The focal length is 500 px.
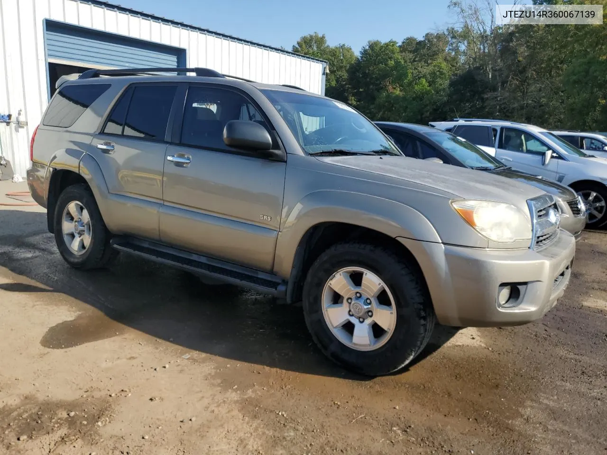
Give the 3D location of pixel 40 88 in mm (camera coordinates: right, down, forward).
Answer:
(-5892, -3113, 11164)

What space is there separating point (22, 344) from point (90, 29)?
10.4m

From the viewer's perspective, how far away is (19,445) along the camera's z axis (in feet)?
7.96

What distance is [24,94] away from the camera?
1094 cm

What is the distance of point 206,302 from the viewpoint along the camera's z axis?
14.7 feet

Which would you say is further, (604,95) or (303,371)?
(604,95)

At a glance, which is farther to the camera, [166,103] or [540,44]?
[540,44]

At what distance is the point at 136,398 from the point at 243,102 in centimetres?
228

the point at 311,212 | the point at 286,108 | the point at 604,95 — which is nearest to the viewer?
the point at 311,212

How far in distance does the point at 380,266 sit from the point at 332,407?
0.88 m

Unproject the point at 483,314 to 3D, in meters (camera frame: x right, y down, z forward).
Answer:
(1.05, 0.50, 2.90)

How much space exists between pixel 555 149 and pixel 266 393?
7883 mm

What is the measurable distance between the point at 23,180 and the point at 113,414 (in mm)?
10487

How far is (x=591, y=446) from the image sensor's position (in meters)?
2.58

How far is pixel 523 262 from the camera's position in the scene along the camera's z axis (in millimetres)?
2891

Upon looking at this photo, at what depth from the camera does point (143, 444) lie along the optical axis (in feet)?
8.11

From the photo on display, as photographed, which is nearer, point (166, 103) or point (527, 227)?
point (527, 227)

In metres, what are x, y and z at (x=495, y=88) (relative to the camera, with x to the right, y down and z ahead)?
(12.77, -9.21, 33.16)

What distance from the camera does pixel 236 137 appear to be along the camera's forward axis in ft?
11.4

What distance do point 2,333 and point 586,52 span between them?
91.8 ft

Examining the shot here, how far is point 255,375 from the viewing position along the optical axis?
10.5ft

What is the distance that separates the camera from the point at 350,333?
11.0 feet

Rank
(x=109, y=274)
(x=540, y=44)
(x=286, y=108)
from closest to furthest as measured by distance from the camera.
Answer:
(x=286, y=108) → (x=109, y=274) → (x=540, y=44)
